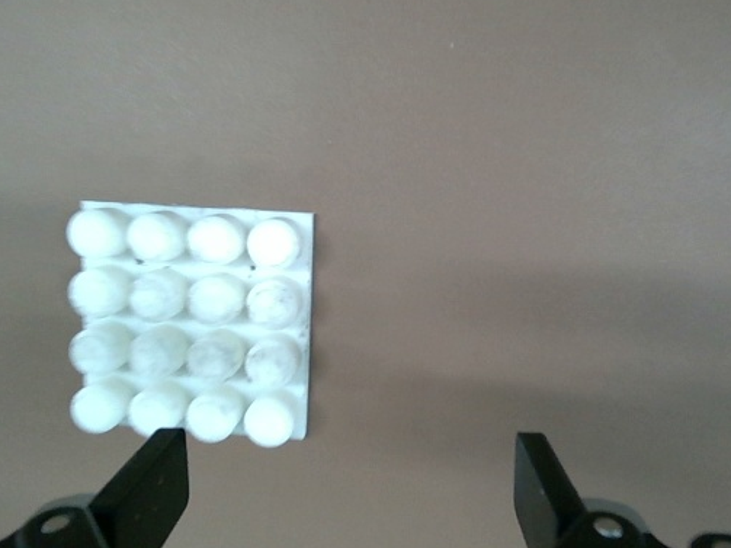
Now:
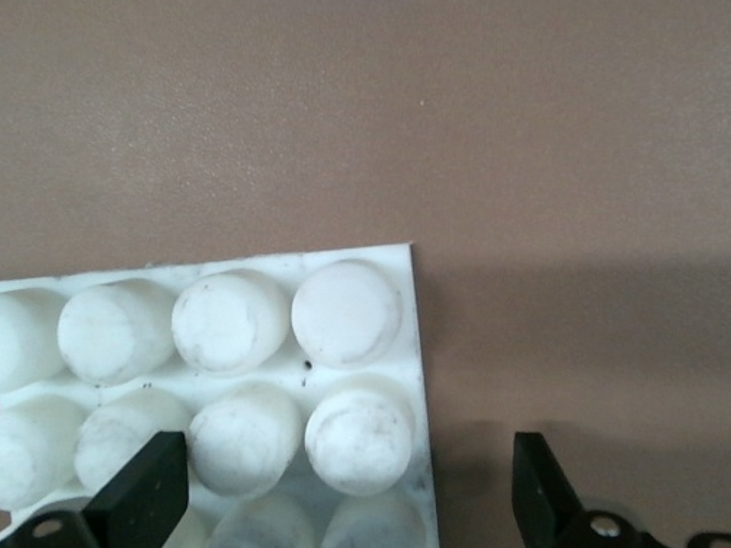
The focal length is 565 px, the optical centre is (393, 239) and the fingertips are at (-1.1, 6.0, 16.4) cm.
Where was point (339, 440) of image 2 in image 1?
[262, 303]
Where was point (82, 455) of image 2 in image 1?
[134, 295]
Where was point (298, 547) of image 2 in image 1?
[236, 353]
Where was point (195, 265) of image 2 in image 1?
[200, 208]
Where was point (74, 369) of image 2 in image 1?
[133, 253]
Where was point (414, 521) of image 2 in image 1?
[295, 349]
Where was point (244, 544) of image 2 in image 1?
[210, 347]
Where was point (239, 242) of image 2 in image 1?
[224, 199]
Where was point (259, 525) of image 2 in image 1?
[218, 341]
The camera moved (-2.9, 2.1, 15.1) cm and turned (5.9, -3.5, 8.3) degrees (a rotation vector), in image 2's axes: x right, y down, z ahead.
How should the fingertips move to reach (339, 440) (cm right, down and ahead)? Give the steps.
Same point in image 1: (262, 303)
Lens distortion: small
Corrected for the turn = (262, 303) rotated by (-5.9, 3.5, -8.3) degrees = (311, 378)
Parallax in y = 378 - 440 = -62 px
Pixels from centre = 378 - 239 = 139 px
Depth = (focal length * move down - pixels from centre * move ahead) / parallax = (565 * 2.1 - 139 * 15.1) / (-62) = (1186.5 - 2098.9) / (-62) = -912.4 / (-62) = 14.7 cm
Right of the camera = (x - centre x) * depth / focal length = (339 - 393) * 14.7 / 565 = -1.4 cm
Down from the camera = (y - centre y) * depth / focal length = (440 - 239) * 14.7 / 565 = 5.2 cm
Offset = (right, down, depth) - fingertips = (-1.4, 5.2, 14.7) - (-1.1, 6.0, 16.4) = (-0.3, -0.8, -1.7) cm
Between the fingers? yes
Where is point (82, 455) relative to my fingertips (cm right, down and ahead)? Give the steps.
Same point in image 1: (134, 295)
Lens distortion: small
Corrected for the turn = (134, 295) rotated by (-5.9, 3.5, -8.3) degrees = (185, 387)
Parallax in x = 185 - 82 = 103 px
Pixels from centre = 185 - 393 = -208 px
Depth = (focal length * move right - pixels from centre * move ahead) / parallax = (565 * (-2.9) - (-208) * 15.1) / 103 = (-1638.5 - (-3140.8)) / 103 = 1502.3 / 103 = 14.6 cm
Right of the camera ~ -8.2 cm
Down from the camera ~ 5.7 cm
Offset = (right, down, depth) - fingertips = (-8.2, 5.7, 14.6) - (-1.1, 6.0, 16.4) = (-7.1, -0.3, -1.8) cm
Between the fingers? no
